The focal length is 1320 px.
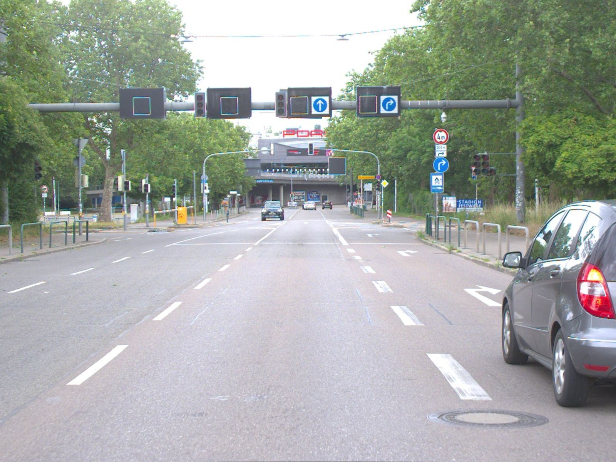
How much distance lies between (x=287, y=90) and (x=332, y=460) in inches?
1826

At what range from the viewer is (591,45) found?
46941 mm

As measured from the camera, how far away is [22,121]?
4647 centimetres

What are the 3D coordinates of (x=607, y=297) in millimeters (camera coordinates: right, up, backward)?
(2075, -460, -9130)

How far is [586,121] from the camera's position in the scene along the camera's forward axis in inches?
1779

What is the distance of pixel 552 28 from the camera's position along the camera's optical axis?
4489 cm

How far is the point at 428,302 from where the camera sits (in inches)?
763

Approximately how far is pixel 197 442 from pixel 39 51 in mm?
32256

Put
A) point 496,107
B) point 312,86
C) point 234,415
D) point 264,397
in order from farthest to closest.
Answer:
point 496,107 > point 312,86 > point 264,397 > point 234,415

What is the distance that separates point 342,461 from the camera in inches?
308

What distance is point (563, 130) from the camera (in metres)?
44.7

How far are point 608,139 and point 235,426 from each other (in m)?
37.0

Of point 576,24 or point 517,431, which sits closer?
point 517,431

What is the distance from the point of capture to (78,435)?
28.5 ft

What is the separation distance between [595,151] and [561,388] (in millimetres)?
33368

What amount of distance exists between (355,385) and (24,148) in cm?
4218

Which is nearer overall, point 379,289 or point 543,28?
point 379,289

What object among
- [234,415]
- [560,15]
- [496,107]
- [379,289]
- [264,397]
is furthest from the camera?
[496,107]

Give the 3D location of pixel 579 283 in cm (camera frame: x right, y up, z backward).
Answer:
(198, -38, -960)

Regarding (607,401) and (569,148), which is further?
(569,148)

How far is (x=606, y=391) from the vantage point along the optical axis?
9.07 metres

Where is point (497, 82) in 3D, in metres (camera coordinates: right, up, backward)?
(8.38, 6.55, -58.39)

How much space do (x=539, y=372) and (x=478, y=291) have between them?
1048 centimetres
